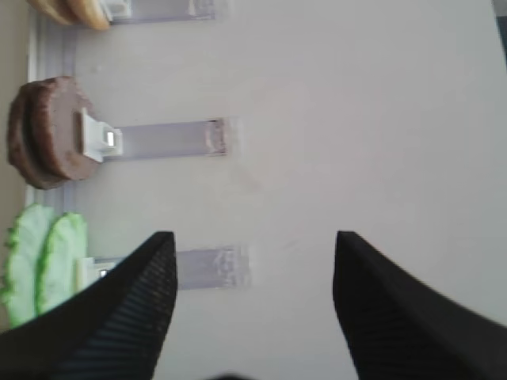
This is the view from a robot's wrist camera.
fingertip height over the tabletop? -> Roughly 0.243 meters
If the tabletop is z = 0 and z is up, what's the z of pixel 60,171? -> Roughly 0.072 meters
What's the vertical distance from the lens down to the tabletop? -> Roughly 0.368 meters
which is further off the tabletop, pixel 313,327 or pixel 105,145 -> Pixel 105,145
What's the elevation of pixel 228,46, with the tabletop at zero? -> Roughly 0.000 meters
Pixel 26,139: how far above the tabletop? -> Roughly 0.088 meters
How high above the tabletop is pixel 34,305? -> Roughly 0.110 meters
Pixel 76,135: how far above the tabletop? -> Roughly 0.053 meters
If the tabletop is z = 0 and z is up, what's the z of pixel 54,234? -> Roughly 0.084 meters
